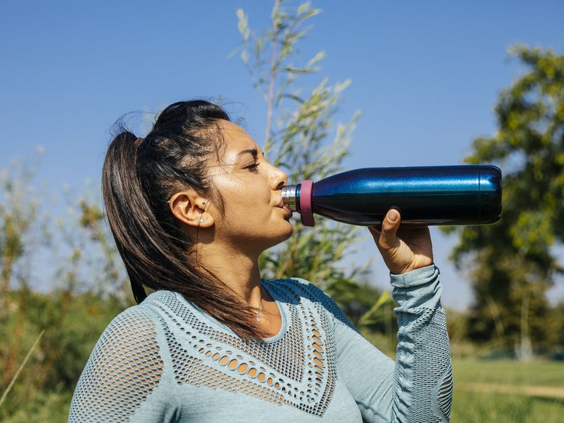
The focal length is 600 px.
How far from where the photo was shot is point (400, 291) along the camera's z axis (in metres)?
1.79

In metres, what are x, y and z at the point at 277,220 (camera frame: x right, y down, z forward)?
(-0.01, 0.03, 1.82)

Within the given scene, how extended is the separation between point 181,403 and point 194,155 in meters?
0.73

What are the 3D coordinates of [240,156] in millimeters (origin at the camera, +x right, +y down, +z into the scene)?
(-126, -169, 1848)

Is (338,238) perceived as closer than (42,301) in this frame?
Yes

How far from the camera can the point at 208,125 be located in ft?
6.37

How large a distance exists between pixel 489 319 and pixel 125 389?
3731 centimetres

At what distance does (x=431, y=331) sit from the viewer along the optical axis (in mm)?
1780

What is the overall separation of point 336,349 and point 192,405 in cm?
64

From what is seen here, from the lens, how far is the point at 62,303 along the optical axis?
532 cm

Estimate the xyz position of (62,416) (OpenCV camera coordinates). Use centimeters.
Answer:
(-159, 149, 434)

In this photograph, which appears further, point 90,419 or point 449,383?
point 449,383

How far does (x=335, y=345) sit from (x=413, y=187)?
24.7 inches

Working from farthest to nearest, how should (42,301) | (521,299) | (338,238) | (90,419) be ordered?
(521,299), (42,301), (338,238), (90,419)

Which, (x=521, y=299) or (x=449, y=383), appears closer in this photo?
(x=449, y=383)

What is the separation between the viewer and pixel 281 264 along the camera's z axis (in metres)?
3.32

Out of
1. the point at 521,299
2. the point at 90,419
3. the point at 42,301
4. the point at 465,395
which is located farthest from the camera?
the point at 521,299

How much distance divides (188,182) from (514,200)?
15680mm

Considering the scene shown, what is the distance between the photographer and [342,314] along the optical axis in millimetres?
2179

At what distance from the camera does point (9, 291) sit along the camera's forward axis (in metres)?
5.33

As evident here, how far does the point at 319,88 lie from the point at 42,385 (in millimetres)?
3824

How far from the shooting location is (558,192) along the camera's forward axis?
1551 cm

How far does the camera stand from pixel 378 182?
1.79 meters
